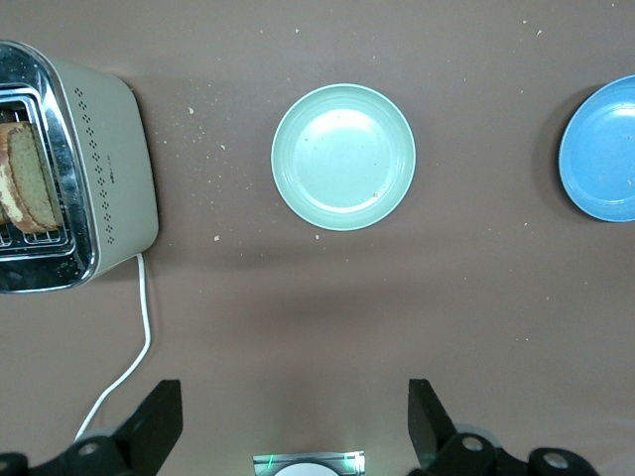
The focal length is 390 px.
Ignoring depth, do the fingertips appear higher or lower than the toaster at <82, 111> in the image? The fingertips are lower in the image.
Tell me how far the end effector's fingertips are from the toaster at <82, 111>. approx 38.4 cm
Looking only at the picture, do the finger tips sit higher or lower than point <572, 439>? The finger tips are higher in the picture.
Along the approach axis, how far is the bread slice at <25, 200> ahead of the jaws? 19.4 cm along the approach axis.
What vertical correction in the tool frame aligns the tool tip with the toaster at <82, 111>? Go 17.6 cm up.
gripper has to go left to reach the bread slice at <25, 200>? yes
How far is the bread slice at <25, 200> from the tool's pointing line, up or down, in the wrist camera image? Around 8.3 cm up, I think.
